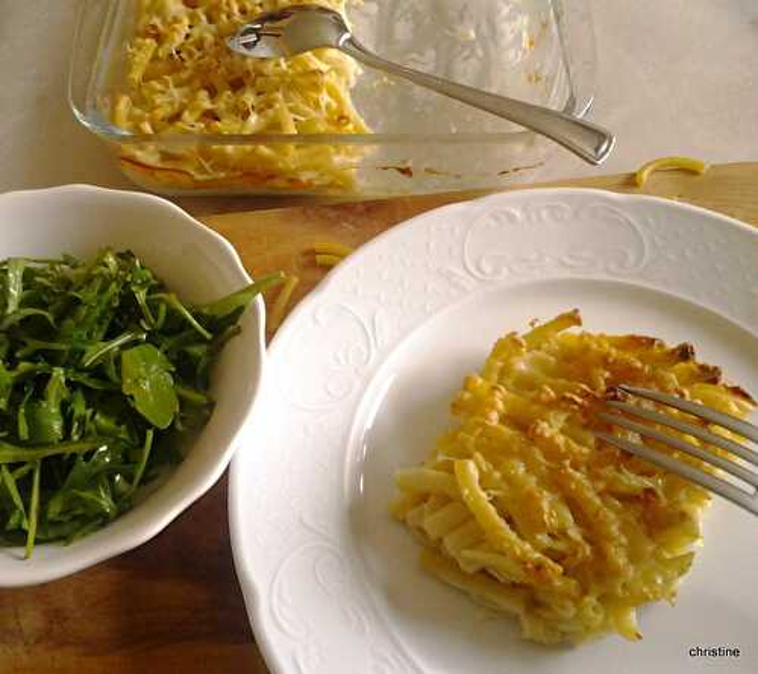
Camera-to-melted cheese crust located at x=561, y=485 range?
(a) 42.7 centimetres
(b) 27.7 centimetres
(a) 42.7 centimetres

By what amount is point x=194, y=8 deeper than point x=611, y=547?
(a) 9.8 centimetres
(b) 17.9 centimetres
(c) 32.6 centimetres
(b) 17.9 centimetres

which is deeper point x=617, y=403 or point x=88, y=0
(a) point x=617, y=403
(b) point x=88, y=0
(b) point x=88, y=0

